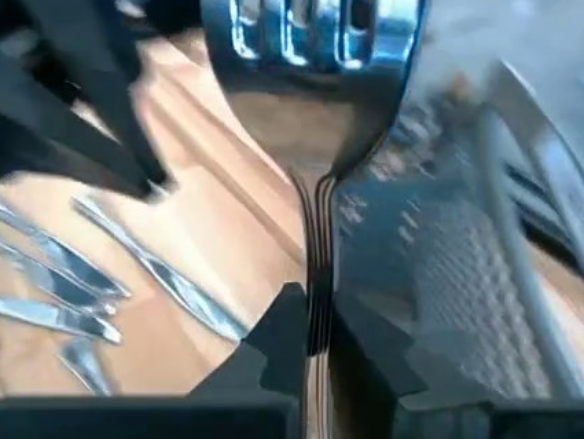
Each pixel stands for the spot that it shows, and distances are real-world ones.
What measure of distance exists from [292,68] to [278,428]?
65 millimetres

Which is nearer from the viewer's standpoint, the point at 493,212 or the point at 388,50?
the point at 388,50

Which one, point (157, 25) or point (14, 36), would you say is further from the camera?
point (157, 25)

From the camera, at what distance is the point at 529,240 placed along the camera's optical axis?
426 mm

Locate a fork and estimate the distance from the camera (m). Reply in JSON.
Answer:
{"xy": [312, 39], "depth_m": 0.080}

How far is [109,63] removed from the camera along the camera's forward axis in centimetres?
13.5

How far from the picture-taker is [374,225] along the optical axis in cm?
28.8

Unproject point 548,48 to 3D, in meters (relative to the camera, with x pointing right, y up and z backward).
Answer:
(1.382, 0.917, -2.451)

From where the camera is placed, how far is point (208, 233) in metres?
0.410

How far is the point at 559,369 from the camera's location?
0.510 ft

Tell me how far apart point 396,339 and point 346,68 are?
0.158 feet

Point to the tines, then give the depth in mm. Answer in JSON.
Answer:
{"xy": [312, 11], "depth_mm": 79}

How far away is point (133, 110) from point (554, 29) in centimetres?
313.2

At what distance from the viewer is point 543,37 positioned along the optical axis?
2.549m

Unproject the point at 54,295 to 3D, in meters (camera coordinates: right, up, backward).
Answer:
(-0.192, -0.061, -0.351)

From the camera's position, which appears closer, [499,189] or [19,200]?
[499,189]

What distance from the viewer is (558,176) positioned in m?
0.167

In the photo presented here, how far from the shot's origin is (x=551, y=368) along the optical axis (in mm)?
159

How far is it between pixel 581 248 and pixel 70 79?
0.171 m
